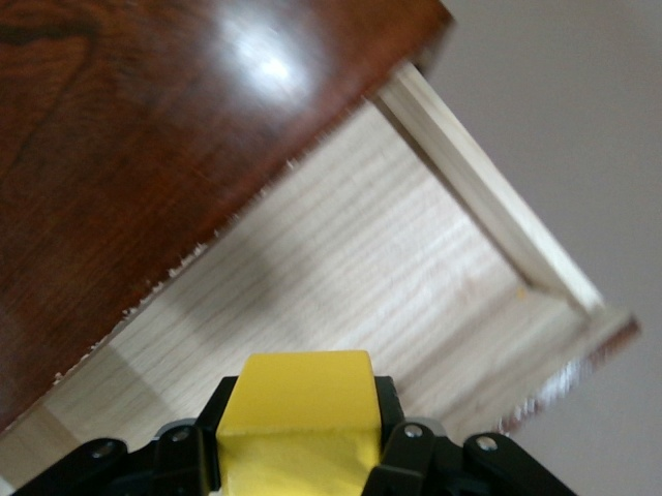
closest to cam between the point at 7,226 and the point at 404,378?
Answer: The point at 7,226.
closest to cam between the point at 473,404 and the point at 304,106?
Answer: The point at 304,106.
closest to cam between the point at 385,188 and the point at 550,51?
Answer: The point at 385,188.
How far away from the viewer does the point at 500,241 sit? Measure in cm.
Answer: Maybe 25.2 cm.
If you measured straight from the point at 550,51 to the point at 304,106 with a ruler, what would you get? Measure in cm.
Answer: Looks like 30.5 cm.
